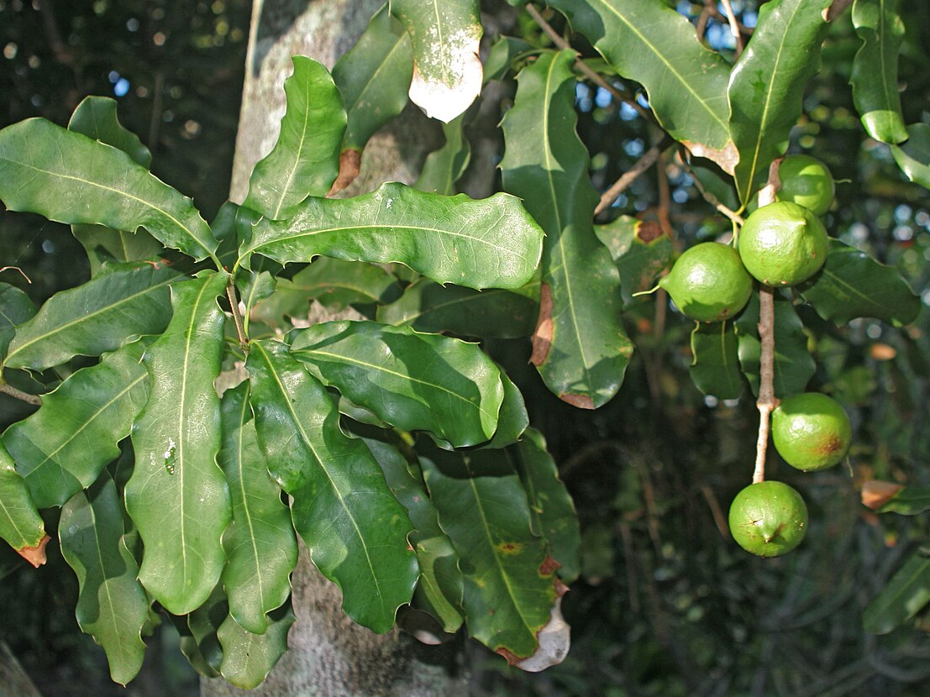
I'm curious how wide the round green fruit at (708, 282) is.
Answer:
approximately 0.030 meters
Across, is the cluster of green nuts bigger than 0.15 meters? (Y/N)
Answer:
N
Please tell me how long the cluster of green nuts is.
Answer:
approximately 0.147 meters
How wide do my fingers need to spread to hold the thin twig at (764, 381)?
Answer:
approximately 0.005 meters
If you measured the green leaf at (569, 244) with a tape, what would you get along its longest side?
Answer:
approximately 0.135 meters
